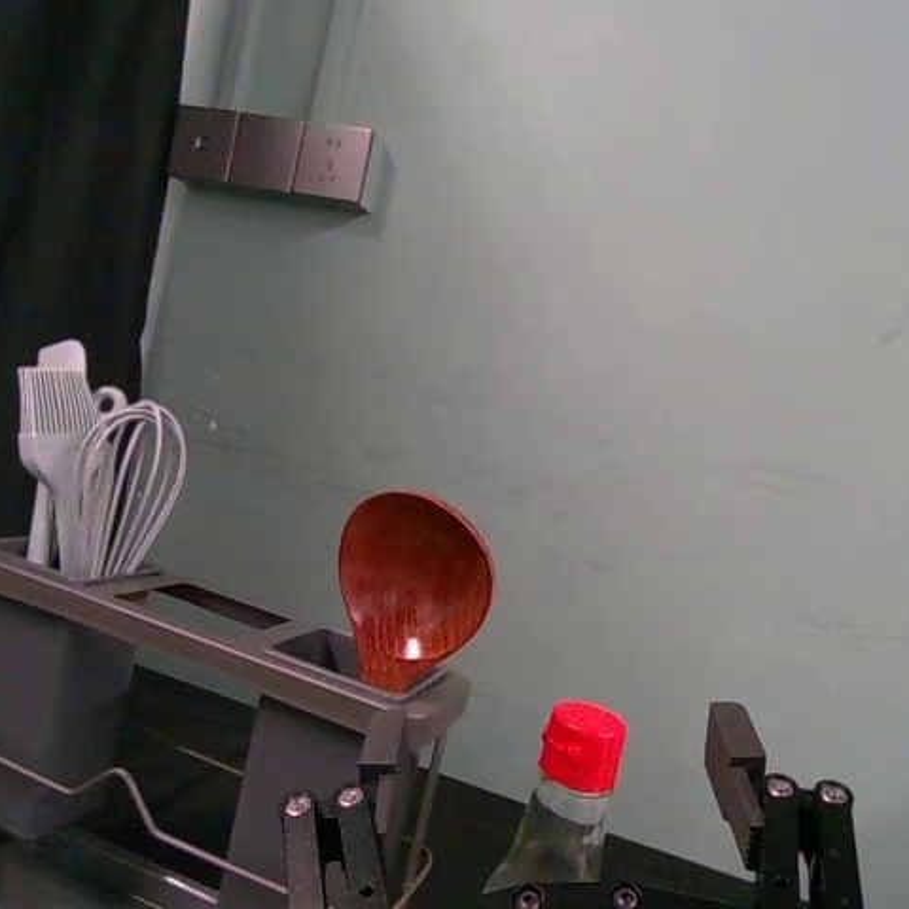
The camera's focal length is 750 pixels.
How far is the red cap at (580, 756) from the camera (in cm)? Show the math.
Physical size ≈ 3.0 cm
Edge pixels: (572, 791), (592, 706)
Size in the image = √((592 − 572)² + (791 − 706)²) = 87 px
Depth = focal length × physical size / size in the image = 750 × 3.0 / 87 = 25.9 cm
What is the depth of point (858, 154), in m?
0.77
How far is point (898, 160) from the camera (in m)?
0.76
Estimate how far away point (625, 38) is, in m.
0.82
